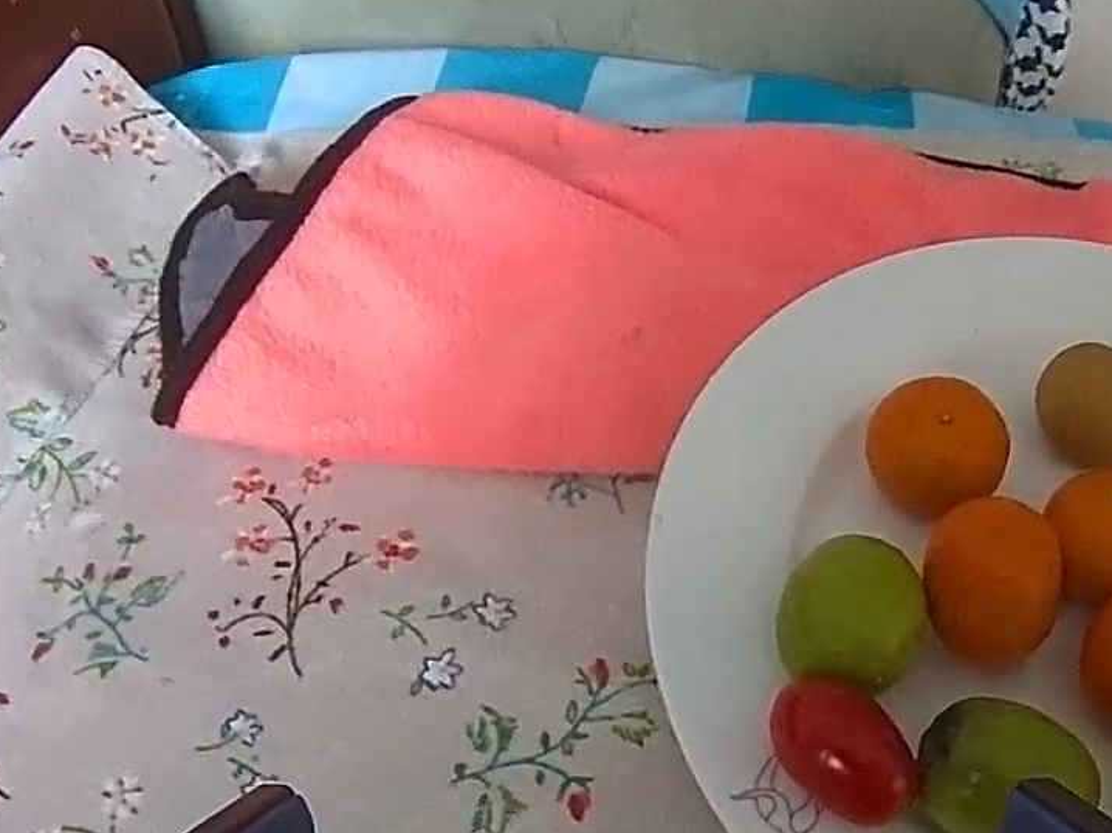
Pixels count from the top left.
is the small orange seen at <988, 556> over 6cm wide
no
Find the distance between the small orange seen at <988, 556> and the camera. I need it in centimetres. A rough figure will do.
Looks like 22cm.
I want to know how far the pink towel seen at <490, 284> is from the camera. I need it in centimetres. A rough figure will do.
28cm or so.
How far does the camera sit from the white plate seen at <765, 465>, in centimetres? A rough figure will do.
26cm, roughly.
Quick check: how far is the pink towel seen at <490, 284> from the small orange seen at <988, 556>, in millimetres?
About 137mm, straight-line.
